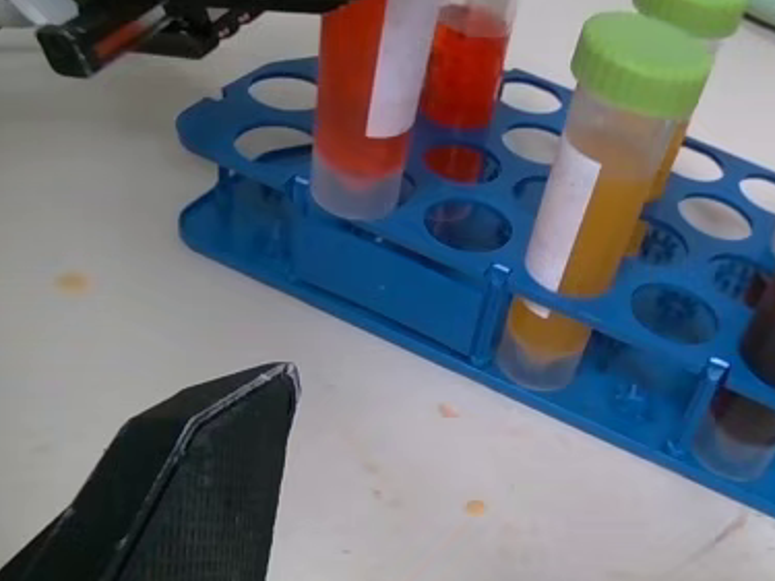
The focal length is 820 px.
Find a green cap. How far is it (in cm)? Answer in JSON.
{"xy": [633, 60], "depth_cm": 19.4}
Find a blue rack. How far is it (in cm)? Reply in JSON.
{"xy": [426, 278], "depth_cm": 25.5}
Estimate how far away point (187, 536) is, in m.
0.07
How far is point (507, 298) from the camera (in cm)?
25.4
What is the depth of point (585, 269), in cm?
23.7
